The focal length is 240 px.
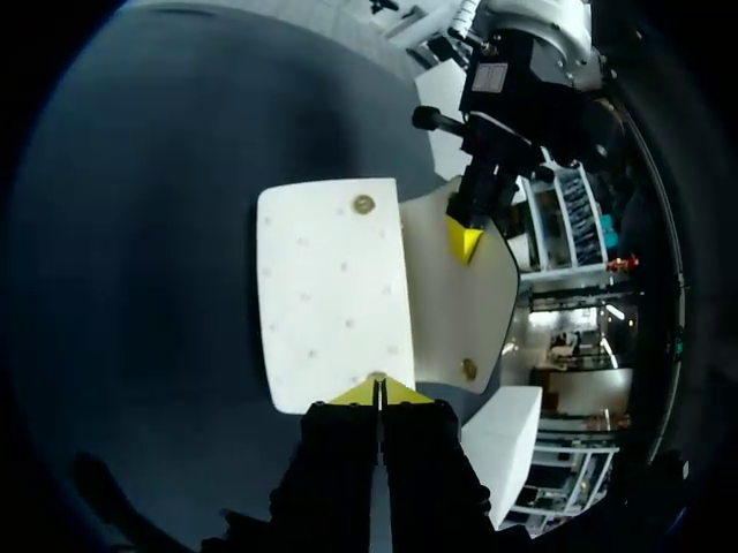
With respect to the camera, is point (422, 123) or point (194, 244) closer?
point (422, 123)

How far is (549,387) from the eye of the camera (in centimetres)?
300.4

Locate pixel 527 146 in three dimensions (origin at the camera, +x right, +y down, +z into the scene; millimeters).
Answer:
(103, -98, 129)

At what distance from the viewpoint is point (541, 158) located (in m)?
0.136

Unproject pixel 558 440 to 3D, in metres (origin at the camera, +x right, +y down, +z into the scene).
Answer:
(1.993, 1.739, 1.779)

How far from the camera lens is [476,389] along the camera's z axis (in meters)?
0.186

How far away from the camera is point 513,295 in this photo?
15.7 centimetres

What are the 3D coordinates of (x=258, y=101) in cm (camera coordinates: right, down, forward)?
(-15.8, -23.9, 21.9)

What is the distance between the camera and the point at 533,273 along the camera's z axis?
2.017 meters

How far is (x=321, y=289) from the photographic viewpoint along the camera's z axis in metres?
0.191

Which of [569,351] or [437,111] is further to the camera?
[569,351]

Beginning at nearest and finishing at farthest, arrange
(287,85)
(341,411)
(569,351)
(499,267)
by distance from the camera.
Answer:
(341,411)
(499,267)
(287,85)
(569,351)

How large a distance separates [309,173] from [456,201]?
19.4 cm

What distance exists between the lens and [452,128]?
12.2cm

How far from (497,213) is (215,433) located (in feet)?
1.045

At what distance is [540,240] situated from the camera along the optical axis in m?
2.180

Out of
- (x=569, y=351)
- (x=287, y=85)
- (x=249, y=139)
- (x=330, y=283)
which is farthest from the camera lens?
(x=569, y=351)

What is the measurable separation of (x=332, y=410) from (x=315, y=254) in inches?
5.46

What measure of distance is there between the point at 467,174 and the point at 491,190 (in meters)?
0.022

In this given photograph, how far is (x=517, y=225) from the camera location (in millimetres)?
2446

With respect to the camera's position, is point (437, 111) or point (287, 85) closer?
point (437, 111)

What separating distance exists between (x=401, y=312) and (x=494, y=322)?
0.243 feet

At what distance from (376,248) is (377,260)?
0.011 metres
